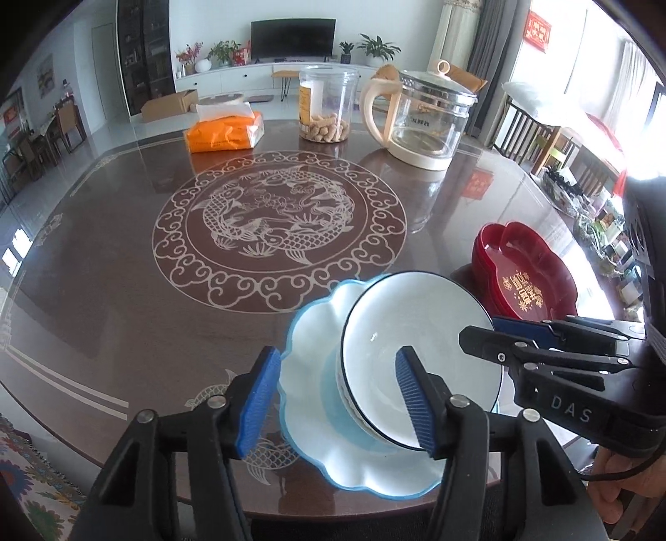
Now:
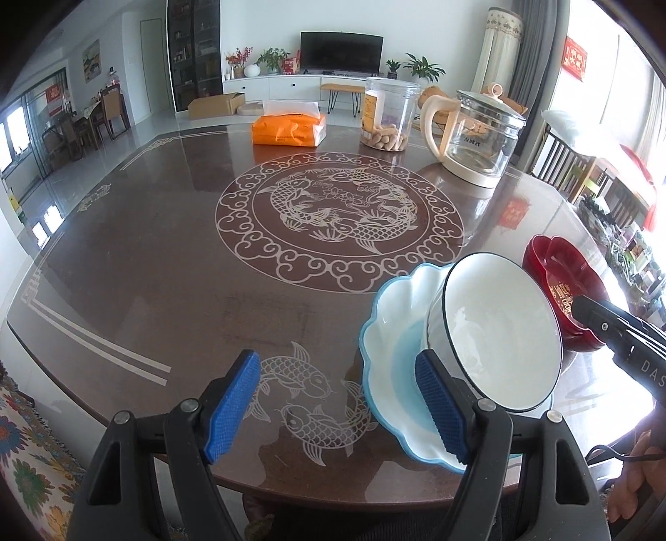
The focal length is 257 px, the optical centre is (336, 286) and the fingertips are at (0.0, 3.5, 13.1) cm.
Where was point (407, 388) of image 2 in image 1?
[339, 411]
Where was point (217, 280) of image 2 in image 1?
[156, 311]
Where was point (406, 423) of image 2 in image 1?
[339, 445]
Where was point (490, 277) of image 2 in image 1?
[412, 297]
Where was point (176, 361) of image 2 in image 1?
[131, 396]
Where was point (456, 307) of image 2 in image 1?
[369, 338]
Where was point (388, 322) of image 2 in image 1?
[312, 345]
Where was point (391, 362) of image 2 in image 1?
[320, 385]
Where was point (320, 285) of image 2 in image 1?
[249, 307]
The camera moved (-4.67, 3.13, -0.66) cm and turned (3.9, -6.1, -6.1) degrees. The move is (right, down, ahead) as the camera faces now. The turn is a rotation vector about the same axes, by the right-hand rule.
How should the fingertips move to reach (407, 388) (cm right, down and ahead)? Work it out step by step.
Match in image 1: (339, 411)
Lens distortion: too large to triangulate
Depth ≈ 19.1 cm
Right of the camera ≈ 5.7 cm
Down from the camera ≈ 8.3 cm
Offset = (right, down, depth) - fingertips = (5.7, 8.3, 19.1) - (0.0, 3.5, 13.1) = (5.7, 4.8, 6.0) cm
Is that point where the fingertips would close? no
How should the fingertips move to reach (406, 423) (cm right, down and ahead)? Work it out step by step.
Match in image 1: (339, 445)
Lens distortion: too large to triangulate
Depth ≈ 17.0 cm
Right of the camera ≈ 5.3 cm
Down from the camera ≈ 10.4 cm
Offset = (right, down, depth) - fingertips = (5.3, 10.4, 17.0) - (0.0, 3.5, 13.1) = (5.3, 6.9, 3.9) cm
Is that point where the fingertips would close? no
